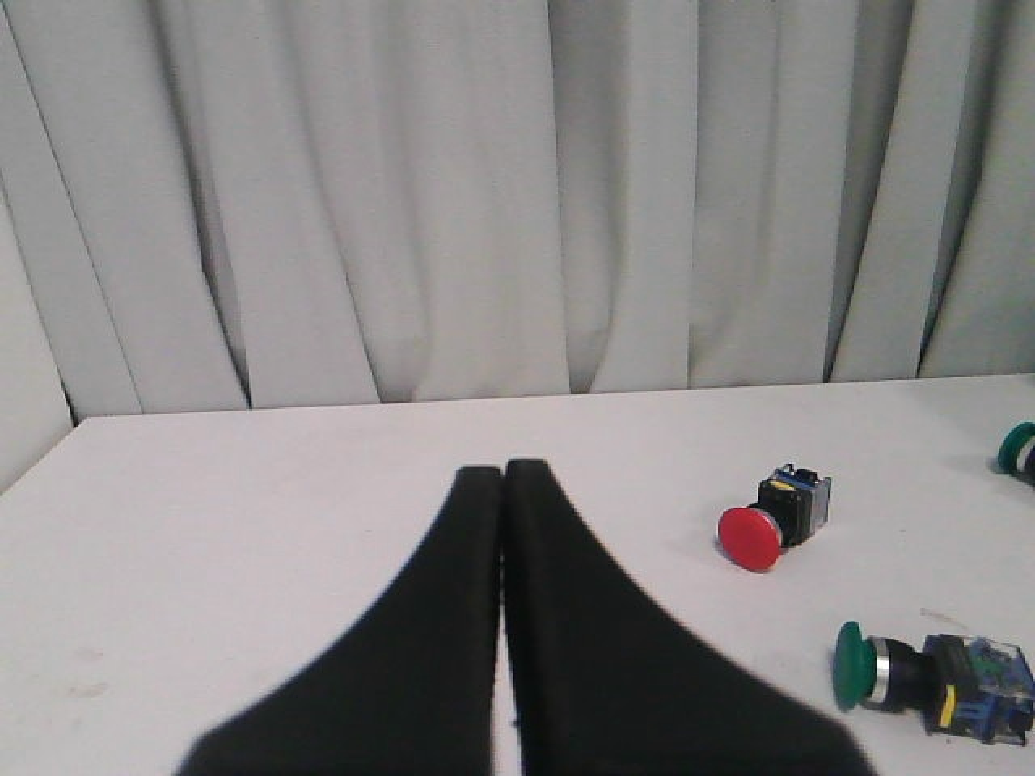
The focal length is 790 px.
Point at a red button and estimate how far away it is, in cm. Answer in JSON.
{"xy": [749, 534], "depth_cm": 47.9}
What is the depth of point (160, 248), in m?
0.641
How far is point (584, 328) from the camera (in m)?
0.713
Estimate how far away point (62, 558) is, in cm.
52.8
